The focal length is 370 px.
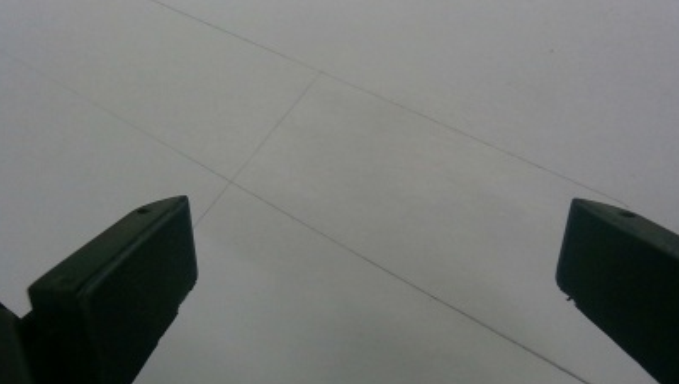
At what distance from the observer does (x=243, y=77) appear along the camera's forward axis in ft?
0.79

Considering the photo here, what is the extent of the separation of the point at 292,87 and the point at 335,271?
0.396ft

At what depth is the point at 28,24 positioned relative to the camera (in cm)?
27.0

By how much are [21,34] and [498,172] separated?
33.9cm

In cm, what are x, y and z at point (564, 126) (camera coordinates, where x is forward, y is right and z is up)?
(21.4, 13.2, 3.8)

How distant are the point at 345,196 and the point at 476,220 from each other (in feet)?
0.23

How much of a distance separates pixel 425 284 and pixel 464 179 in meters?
0.06

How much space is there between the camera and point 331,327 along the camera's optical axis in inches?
6.75

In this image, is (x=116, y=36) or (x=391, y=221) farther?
(x=116, y=36)

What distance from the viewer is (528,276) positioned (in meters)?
0.18

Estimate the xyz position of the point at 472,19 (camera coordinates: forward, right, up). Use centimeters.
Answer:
(25.6, 9.3, 12.1)

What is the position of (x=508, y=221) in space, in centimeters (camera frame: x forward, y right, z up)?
(19.0, 8.8, -1.5)

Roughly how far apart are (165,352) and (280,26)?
215 millimetres

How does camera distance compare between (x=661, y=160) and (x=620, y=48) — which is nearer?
(x=661, y=160)

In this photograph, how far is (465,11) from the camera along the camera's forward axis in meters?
0.26

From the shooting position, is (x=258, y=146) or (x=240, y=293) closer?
(x=240, y=293)

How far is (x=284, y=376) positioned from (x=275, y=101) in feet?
0.51

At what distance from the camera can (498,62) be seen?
0.781 feet

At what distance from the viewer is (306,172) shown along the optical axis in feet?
0.68

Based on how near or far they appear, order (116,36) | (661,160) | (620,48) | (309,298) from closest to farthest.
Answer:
(309,298) < (661,160) < (620,48) < (116,36)

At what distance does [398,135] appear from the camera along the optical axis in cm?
21.6

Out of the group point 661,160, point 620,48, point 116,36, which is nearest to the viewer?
point 661,160

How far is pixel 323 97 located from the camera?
0.23 meters
